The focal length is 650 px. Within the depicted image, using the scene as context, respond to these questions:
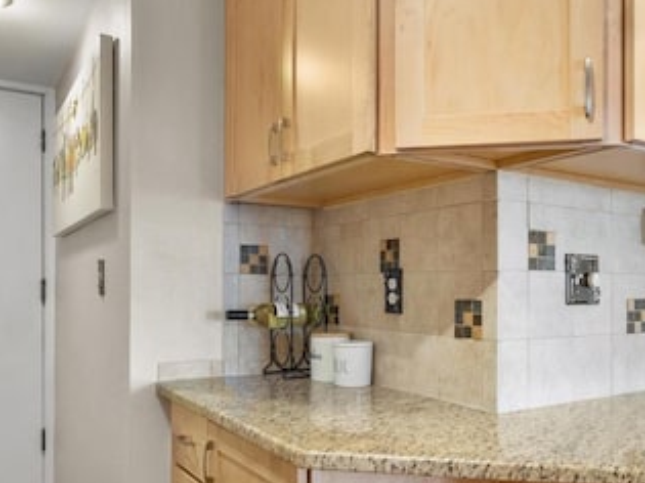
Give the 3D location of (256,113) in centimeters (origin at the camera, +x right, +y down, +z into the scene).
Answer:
(-16, -33, 177)

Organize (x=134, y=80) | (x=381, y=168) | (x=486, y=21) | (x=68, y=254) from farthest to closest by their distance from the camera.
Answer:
(x=68, y=254) > (x=134, y=80) > (x=381, y=168) > (x=486, y=21)

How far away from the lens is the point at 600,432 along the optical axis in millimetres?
1174

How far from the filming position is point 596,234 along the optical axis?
1609mm

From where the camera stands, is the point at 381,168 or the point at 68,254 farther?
the point at 68,254

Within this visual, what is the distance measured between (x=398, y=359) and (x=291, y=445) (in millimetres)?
639

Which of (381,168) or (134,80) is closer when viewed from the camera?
(381,168)

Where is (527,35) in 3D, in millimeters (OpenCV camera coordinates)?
(388, -384, 1217)

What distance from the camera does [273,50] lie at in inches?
66.3

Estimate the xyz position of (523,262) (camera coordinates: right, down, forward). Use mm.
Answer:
(464, 50, 1457)

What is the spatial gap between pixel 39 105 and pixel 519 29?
2.71 meters

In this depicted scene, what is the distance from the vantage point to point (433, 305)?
158 centimetres

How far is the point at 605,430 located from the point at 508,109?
65 centimetres

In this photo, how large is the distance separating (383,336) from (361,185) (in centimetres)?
42

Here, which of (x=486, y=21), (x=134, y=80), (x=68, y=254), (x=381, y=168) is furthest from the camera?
(x=68, y=254)

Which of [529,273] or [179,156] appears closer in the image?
[529,273]

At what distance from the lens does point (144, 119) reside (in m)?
1.87

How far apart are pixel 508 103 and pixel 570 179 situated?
42 centimetres

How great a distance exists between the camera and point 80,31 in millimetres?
2605

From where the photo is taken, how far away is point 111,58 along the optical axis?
202 centimetres

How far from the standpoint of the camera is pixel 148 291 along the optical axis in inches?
72.0

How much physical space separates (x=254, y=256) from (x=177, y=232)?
0.80 ft

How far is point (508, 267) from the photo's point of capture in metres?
1.43
